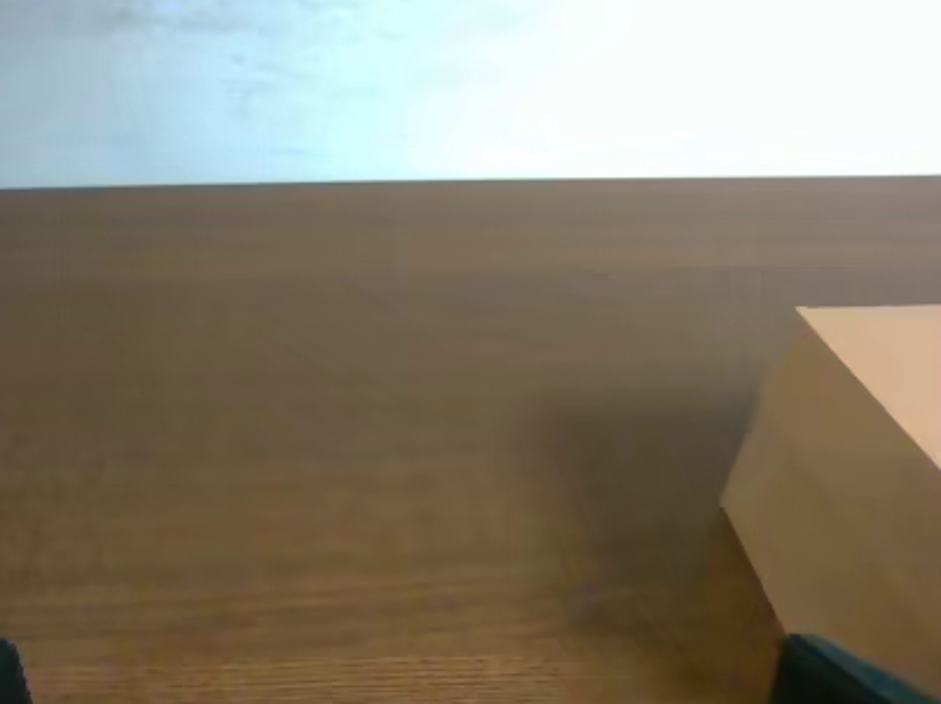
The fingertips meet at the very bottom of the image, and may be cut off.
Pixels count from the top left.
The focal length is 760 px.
| the box located at (939, 494) approach depth from the gripper tips | 3.9 inches |
| fingertip-to-box located at (939, 494) lateral offset | right 5.6 inches |
